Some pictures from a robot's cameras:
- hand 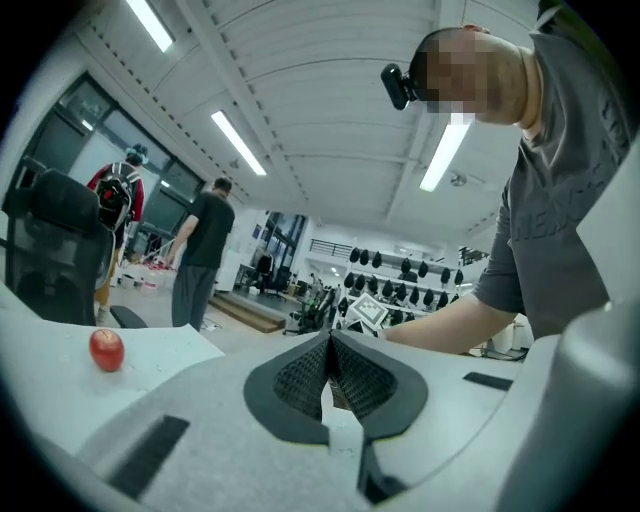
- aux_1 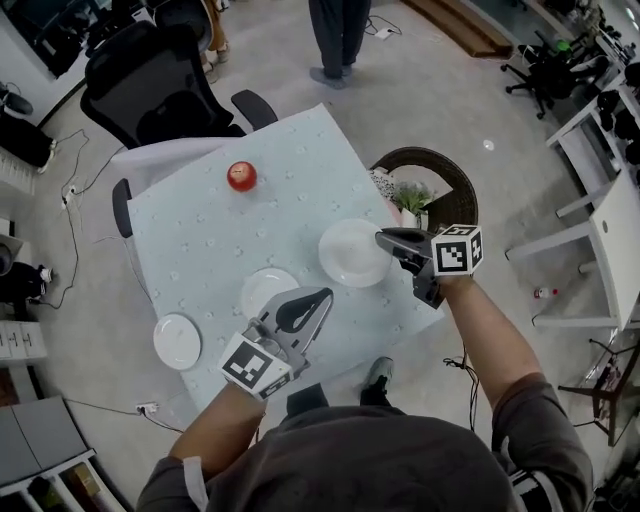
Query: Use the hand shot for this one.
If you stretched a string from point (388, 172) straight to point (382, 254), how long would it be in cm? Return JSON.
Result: {"value_cm": 133}
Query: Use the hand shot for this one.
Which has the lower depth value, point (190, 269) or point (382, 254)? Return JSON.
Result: {"value": "point (190, 269)"}
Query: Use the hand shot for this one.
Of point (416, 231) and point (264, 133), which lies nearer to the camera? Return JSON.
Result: {"value": "point (264, 133)"}
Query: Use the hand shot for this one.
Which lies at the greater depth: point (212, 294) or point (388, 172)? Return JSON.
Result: {"value": "point (212, 294)"}
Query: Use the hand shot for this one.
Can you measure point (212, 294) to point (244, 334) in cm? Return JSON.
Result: {"value_cm": 172}
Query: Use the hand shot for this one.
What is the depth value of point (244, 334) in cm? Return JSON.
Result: {"value_cm": 205}
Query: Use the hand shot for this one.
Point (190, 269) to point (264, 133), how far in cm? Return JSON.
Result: {"value_cm": 199}
